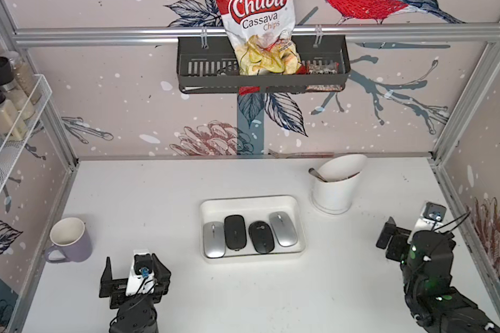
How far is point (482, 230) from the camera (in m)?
1.070
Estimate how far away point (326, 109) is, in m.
1.167
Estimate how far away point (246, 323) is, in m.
0.895
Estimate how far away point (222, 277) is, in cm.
96.4
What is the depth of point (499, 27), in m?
0.940
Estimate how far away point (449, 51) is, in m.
1.019
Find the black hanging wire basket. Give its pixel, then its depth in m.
(206, 65), 0.950 m
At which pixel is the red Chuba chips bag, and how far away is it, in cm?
(264, 43), 86.7 cm
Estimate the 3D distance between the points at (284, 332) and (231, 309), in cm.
13.1
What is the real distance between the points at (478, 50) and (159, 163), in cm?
95.6
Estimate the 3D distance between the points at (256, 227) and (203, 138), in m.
0.367
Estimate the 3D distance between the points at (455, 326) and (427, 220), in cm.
21.1
